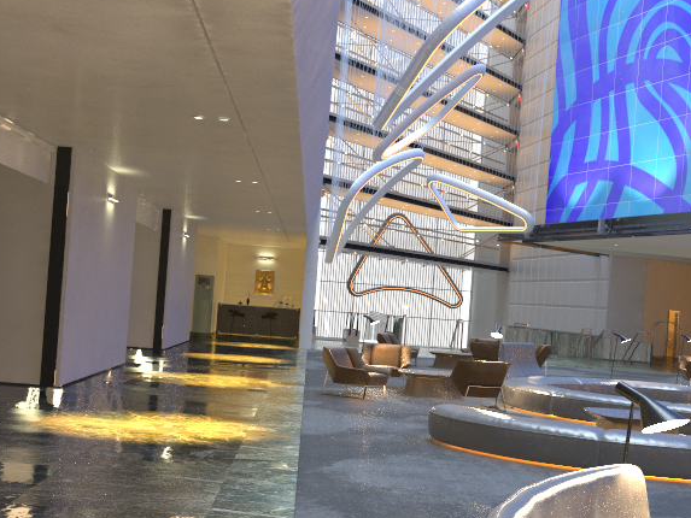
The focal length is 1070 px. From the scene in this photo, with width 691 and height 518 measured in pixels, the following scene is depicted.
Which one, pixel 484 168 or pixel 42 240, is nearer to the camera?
pixel 42 240

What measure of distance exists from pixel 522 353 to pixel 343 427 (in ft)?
22.9

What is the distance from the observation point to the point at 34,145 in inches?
563

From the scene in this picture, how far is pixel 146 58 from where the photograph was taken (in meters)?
9.04

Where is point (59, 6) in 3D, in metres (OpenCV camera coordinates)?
(-2.01, -1.77, 7.53)

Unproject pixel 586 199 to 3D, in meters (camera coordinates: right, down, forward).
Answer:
(8.70, -2.15, 38.79)

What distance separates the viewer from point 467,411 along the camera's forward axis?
38.2 feet

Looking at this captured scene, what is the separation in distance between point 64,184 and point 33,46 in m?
6.51

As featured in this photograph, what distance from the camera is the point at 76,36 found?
8.42m

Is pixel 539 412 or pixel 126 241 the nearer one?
pixel 539 412

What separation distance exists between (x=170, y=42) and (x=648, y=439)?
5890mm

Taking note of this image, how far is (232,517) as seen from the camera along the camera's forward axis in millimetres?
7269

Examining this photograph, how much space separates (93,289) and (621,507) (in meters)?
14.1

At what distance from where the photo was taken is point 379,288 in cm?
5967

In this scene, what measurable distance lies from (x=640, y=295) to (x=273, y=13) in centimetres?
4104

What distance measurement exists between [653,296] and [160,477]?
40896mm

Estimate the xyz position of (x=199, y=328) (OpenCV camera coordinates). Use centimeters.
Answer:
(-518, 247, 3782)

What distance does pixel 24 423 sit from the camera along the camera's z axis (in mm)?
11182

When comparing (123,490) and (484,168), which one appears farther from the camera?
(484,168)

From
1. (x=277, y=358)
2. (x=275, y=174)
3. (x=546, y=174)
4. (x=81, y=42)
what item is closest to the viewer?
(x=81, y=42)

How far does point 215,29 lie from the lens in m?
7.89

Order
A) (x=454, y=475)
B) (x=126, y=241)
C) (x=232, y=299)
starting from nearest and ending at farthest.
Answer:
(x=454, y=475)
(x=126, y=241)
(x=232, y=299)

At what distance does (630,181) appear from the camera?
119ft
